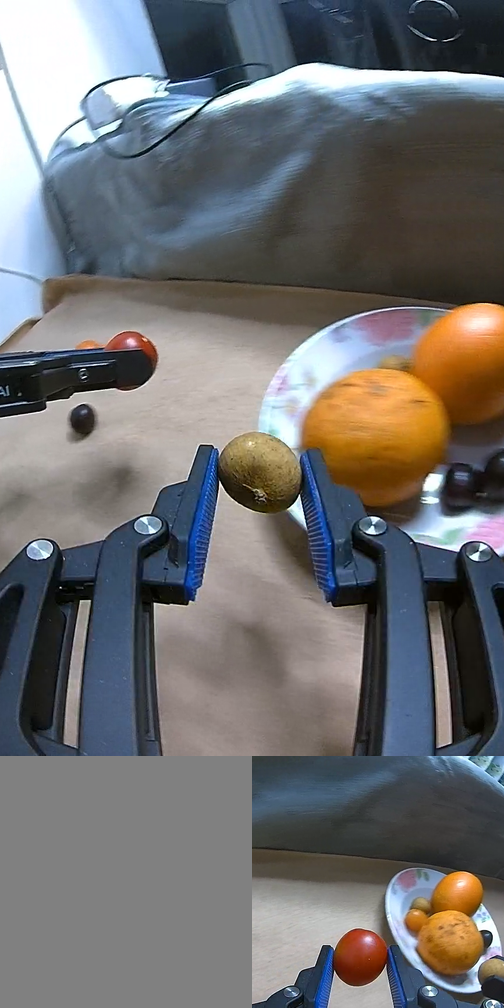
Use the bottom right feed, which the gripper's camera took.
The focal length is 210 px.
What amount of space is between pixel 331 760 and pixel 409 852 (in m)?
0.161

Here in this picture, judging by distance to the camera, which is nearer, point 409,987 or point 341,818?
point 409,987

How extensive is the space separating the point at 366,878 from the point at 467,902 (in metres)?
0.130

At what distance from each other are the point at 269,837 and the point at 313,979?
174 millimetres

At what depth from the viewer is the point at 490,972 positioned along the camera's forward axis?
0.438 feet

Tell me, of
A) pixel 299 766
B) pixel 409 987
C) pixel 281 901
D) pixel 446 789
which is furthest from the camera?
pixel 446 789

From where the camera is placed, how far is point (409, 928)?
23.4 centimetres

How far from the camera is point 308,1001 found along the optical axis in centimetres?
6.8

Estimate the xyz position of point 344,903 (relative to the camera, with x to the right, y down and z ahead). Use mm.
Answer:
(-37, 23, 234)

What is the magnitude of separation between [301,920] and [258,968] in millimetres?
65

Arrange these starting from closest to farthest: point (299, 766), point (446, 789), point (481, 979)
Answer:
point (481, 979) < point (299, 766) < point (446, 789)

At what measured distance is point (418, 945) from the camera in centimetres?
20.8

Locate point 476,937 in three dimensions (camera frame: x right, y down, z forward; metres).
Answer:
(0.099, 0.053, 0.191)

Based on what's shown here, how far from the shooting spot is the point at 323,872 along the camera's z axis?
0.817 feet

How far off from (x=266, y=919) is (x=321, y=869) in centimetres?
9.3

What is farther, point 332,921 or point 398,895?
point 398,895

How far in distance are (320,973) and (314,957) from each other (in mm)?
99

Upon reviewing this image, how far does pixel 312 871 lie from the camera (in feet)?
0.799

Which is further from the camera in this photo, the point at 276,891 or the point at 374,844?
the point at 374,844

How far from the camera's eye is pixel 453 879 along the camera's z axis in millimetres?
255

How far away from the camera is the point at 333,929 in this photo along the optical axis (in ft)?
0.675

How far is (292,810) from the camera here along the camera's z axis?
18.6cm

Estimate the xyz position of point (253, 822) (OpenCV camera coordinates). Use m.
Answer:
(-0.120, -0.060, 0.177)
